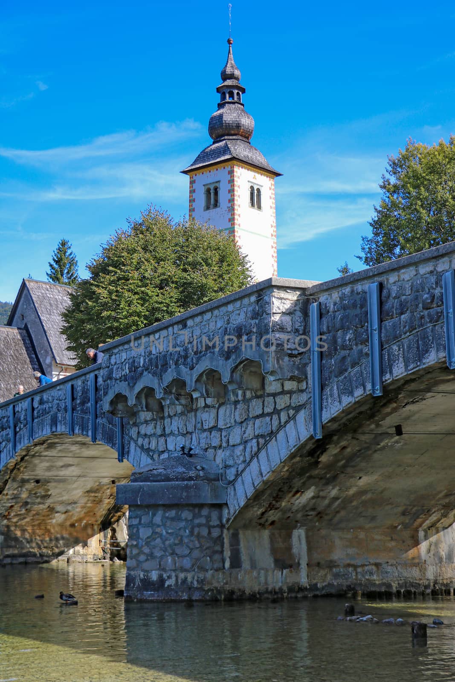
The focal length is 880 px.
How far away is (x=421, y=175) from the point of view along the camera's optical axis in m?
27.8

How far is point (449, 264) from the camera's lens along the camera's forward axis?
311 inches

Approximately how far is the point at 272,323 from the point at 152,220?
19.6 meters

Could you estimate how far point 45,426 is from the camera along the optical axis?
57.7 feet

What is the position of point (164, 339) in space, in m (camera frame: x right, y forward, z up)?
(-0.91, 12.71, 0.02)

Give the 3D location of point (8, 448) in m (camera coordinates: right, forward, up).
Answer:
(-4.86, 19.52, -2.38)

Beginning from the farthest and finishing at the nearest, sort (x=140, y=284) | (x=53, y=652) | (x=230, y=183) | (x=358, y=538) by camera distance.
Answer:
(x=230, y=183)
(x=140, y=284)
(x=358, y=538)
(x=53, y=652)

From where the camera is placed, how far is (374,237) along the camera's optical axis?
1129 inches

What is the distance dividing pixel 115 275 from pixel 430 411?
18.1m

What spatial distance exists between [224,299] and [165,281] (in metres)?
16.1

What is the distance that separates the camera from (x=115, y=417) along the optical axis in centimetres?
1471

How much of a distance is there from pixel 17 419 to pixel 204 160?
28428 mm

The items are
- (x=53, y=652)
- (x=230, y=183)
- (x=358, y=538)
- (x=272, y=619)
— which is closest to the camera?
(x=53, y=652)

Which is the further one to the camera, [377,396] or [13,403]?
[13,403]

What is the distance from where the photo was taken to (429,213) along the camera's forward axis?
2739 cm

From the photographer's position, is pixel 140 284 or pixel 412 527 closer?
pixel 412 527

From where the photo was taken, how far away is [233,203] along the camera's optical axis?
43344 mm

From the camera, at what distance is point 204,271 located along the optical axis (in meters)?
28.0

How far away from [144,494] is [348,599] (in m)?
3.32

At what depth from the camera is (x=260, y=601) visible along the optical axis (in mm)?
11586

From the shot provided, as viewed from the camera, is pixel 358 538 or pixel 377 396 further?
pixel 358 538

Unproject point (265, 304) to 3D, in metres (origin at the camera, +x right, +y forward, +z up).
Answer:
(0.44, 10.16, 0.43)

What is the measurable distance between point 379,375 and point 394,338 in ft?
1.29
